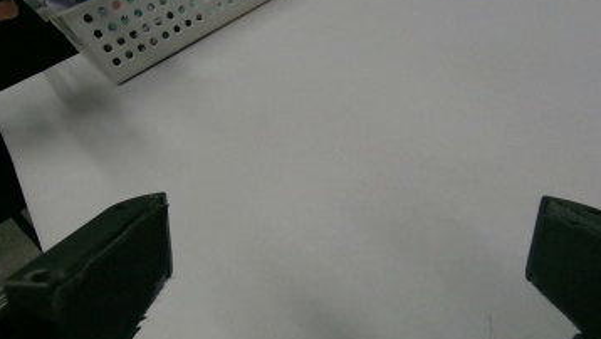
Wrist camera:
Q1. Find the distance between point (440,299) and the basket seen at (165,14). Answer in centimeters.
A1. 38.8 centimeters

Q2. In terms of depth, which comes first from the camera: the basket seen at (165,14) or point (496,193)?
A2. point (496,193)

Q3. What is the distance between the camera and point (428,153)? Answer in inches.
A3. 8.6 inches

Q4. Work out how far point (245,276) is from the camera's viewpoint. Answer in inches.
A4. 7.6 inches

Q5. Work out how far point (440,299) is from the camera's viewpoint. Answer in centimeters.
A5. 15.6 centimeters

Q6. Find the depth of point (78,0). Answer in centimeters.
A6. 35.5 centimeters

